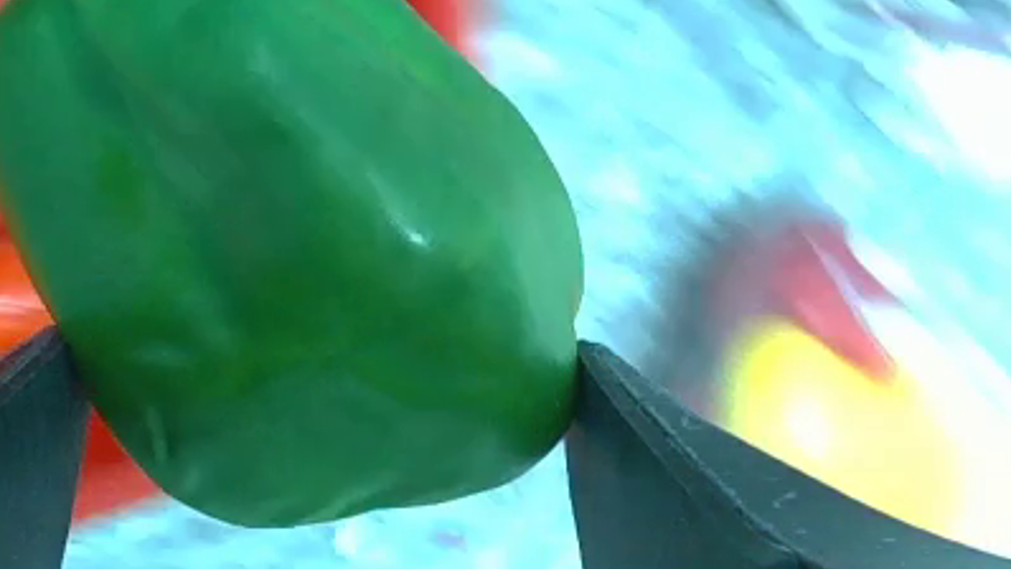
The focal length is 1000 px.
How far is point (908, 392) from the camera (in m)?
0.357
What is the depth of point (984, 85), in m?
0.322
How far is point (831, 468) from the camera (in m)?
0.344
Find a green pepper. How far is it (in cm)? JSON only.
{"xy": [293, 232], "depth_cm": 11.6}
